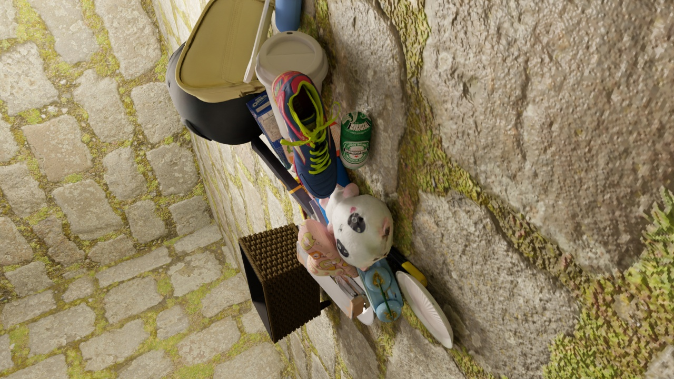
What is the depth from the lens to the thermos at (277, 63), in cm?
94.4
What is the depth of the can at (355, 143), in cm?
84.0
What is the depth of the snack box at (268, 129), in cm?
112.9
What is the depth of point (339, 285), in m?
1.046
